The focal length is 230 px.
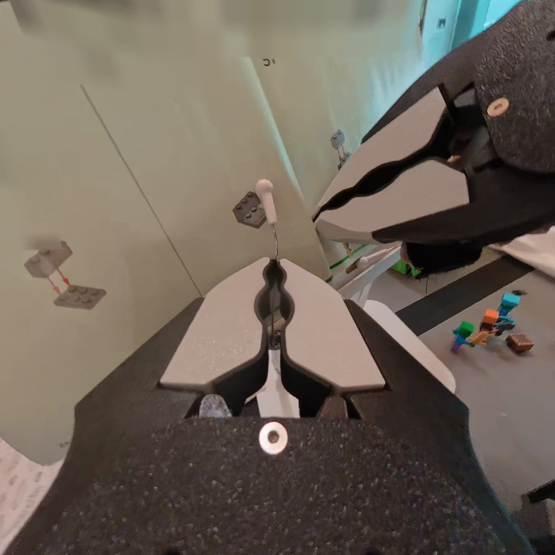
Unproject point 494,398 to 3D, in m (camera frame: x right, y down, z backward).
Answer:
(0.231, 0.129, -0.247)

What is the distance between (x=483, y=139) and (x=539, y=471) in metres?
0.281

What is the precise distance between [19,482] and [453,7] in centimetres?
682.8

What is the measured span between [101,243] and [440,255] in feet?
0.534

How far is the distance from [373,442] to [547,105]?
0.117 meters

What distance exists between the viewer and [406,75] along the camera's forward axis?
0.191 m

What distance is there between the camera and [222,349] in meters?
0.072

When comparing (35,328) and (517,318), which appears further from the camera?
(517,318)

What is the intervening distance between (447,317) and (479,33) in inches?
12.93

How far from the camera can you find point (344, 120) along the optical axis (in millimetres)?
163

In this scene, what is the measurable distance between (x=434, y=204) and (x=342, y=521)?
0.360ft

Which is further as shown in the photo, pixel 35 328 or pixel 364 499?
pixel 35 328

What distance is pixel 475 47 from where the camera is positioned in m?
0.098

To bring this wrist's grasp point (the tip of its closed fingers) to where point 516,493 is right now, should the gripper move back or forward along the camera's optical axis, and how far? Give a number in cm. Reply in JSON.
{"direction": "forward", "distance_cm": 4.8}

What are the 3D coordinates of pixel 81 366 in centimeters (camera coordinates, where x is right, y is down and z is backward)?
(-9.7, 4.4, -11.6)

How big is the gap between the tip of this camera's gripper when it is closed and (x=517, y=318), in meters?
0.375

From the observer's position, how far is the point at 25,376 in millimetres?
110

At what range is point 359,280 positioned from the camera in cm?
17.5

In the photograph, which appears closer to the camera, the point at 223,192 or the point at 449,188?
the point at 449,188

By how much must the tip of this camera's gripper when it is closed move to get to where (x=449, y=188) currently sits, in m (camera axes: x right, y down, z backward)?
(0.072, -0.027, 0.048)

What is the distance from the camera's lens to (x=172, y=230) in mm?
120

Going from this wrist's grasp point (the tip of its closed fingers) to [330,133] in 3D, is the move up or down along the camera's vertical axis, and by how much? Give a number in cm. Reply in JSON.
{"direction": "up", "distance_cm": 9.0}

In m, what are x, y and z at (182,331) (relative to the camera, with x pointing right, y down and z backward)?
(-0.032, 0.018, -0.079)

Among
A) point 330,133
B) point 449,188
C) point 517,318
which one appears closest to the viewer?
point 449,188

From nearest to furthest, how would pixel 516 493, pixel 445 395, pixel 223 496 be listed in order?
pixel 223 496
pixel 445 395
pixel 516 493

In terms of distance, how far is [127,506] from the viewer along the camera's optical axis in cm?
4.0

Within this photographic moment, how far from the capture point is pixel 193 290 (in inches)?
5.00
